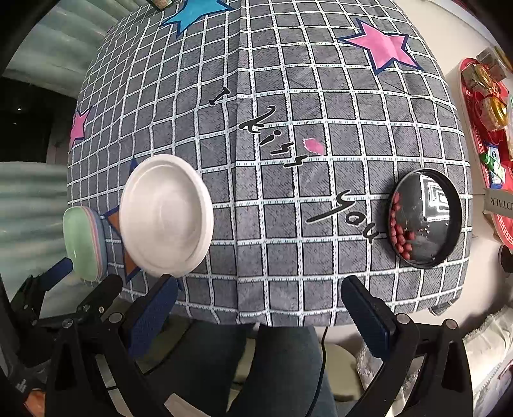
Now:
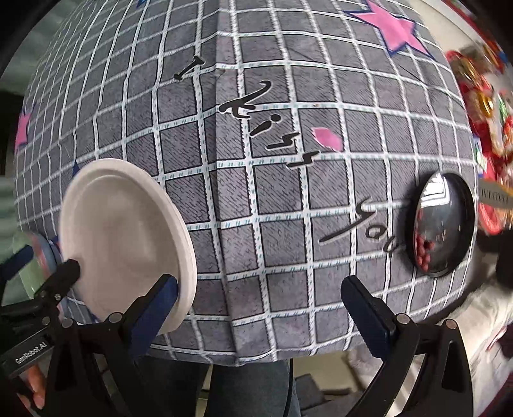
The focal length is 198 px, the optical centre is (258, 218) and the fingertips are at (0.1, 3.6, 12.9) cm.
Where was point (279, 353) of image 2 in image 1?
[272, 315]
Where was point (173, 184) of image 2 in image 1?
[207, 176]
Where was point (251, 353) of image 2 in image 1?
[248, 309]
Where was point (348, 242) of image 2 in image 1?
[330, 224]
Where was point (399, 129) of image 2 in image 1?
[379, 136]
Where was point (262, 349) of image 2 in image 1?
[257, 306]
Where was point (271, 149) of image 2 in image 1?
[273, 154]
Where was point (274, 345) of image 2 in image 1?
[268, 305]
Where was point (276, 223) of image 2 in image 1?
[275, 205]
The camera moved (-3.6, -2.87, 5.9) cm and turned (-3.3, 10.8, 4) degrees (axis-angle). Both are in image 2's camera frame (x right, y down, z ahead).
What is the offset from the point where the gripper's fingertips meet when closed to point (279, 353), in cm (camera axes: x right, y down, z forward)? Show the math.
Same point in image 1: (272, 315)
Lens distortion: too large to triangulate
Depth by eye: about 15.8 cm
Right of the camera: about 2.0 cm
Down from the camera: about 13.0 cm
Offset = (right, down, depth) - fingertips = (2.0, 13.0, 15.8) - (0.1, 3.6, 12.9) = (1.9, 9.4, 2.9) cm
Between the fingers? no
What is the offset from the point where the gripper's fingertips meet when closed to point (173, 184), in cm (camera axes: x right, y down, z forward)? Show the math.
Same point in image 1: (207, 176)
Lens distortion: small
Corrected for the turn = (207, 176) rotated by (3.3, -10.8, -4) degrees = (160, 166)
Parallax in y = 166 - 184 = -18 px
Pixels from centre = 166 - 218 = -52 px
Depth = (focal length * move down - pixels from centre * move ahead) / parallax = (198 * (-2.87) - (-52) * 5.9) / (-18) = (-568.26 - (-306.8)) / (-18) = -261.46 / (-18) = 14.5 cm
Right of the camera: about -6.7 cm
Down from the camera: about -2.7 cm
Offset = (right, down, depth) - fingertips = (-6.7, -2.7, 14.5) - (0.1, 3.6, 12.9) = (-6.8, -6.3, 1.6) cm
Between the fingers? no
